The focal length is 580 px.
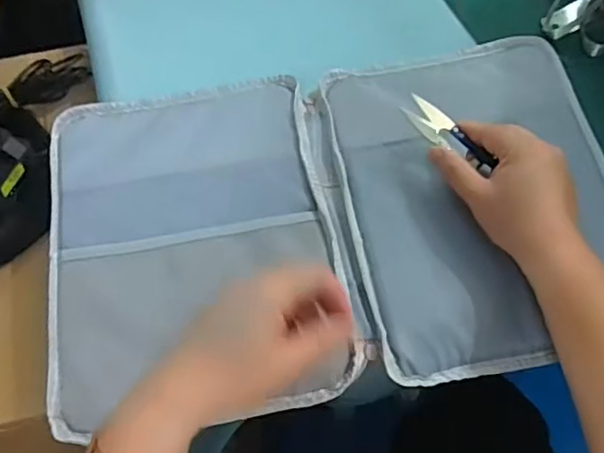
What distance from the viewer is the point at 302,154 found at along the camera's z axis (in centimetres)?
49.2

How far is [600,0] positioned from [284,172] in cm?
35.1

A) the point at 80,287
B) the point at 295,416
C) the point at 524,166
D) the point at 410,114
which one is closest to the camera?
the point at 524,166

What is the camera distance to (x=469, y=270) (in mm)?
432

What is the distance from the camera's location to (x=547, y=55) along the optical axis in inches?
20.47

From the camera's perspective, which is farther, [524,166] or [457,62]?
[457,62]

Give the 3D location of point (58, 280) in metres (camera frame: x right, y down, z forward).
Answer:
(-0.184, 0.043, 0.455)

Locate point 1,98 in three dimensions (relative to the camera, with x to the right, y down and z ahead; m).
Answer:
(-0.287, -0.121, 0.596)

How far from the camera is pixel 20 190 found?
0.545 meters

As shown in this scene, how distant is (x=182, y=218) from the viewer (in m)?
0.476

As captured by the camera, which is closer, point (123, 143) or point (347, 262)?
point (347, 262)

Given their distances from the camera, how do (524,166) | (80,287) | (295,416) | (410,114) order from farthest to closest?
(295,416) > (410,114) > (80,287) > (524,166)

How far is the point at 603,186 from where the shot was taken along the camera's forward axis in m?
0.460

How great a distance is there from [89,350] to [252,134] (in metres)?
0.216

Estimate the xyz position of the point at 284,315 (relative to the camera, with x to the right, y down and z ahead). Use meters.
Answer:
(-0.009, 0.052, 0.336)

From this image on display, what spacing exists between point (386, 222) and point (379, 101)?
4.77 inches

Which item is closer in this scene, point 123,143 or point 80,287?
point 80,287

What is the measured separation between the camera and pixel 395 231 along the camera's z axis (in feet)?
1.483

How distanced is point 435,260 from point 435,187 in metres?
0.063

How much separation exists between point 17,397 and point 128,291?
0.450 ft

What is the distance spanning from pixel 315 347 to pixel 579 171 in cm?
28.6

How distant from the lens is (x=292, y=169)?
48.7 centimetres

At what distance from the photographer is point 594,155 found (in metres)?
0.470
